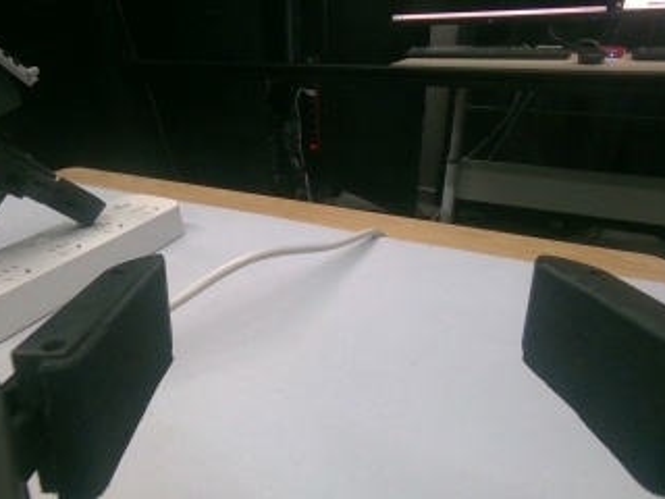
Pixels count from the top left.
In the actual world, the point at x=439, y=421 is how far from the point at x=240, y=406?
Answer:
0.103 m.
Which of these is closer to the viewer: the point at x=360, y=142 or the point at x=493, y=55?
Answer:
The point at x=493, y=55.
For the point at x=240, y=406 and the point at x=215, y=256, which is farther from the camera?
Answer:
The point at x=215, y=256.
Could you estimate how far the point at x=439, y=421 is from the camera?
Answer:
0.232 m.
